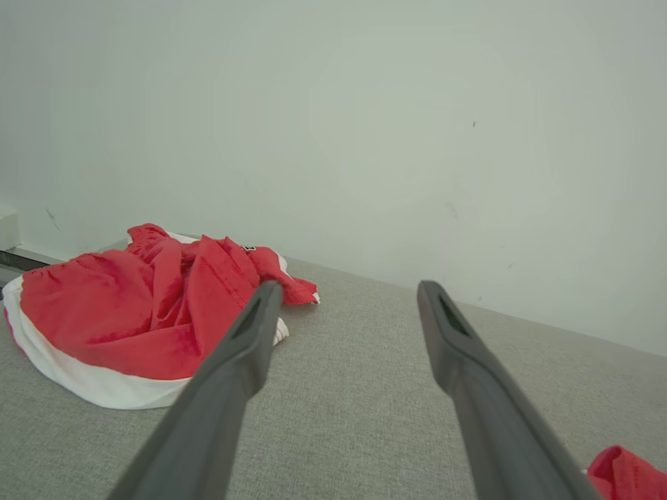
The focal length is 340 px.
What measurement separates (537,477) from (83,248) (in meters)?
0.985

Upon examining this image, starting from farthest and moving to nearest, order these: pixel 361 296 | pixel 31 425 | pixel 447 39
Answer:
1. pixel 447 39
2. pixel 361 296
3. pixel 31 425

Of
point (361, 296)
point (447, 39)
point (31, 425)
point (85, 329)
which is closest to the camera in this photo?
point (31, 425)

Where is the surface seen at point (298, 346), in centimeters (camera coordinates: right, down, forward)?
(-3.1, 8.5, 29.6)

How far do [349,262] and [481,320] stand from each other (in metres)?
0.357

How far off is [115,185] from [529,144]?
0.852 m

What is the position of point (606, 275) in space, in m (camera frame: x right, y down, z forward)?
(0.576, 0.053, 0.690)

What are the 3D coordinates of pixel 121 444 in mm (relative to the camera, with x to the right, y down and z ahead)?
(-127, 117, 195)

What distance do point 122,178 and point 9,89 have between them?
0.293m

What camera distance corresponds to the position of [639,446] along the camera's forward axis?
266 millimetres

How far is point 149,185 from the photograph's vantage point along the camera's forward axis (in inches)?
29.05

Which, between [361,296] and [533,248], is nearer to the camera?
[361,296]

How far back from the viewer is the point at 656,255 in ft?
2.179

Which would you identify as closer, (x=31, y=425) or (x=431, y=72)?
(x=31, y=425)

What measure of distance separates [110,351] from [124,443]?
0.057 metres

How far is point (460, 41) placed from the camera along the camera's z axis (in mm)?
591

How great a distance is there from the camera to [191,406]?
64 mm

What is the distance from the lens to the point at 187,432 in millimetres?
60

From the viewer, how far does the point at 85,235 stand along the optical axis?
2.620 ft

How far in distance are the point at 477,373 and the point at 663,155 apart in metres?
0.825

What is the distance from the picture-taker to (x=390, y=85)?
62.5cm

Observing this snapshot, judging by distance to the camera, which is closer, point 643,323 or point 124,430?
point 124,430

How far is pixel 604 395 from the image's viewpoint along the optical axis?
0.322m
